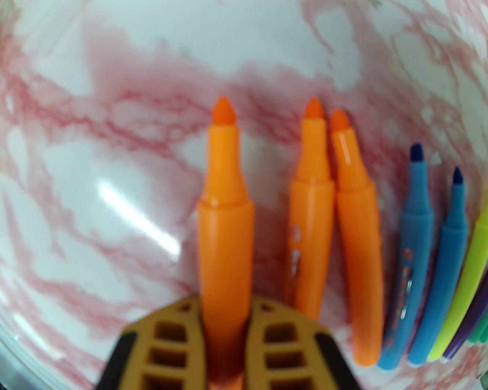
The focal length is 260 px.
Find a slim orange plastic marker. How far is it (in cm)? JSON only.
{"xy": [226, 210], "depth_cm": 6.1}
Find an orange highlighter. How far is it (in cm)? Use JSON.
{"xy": [358, 210], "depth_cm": 7.4}
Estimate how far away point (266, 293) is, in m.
0.095
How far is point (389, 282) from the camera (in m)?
0.090
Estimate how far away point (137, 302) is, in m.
0.101
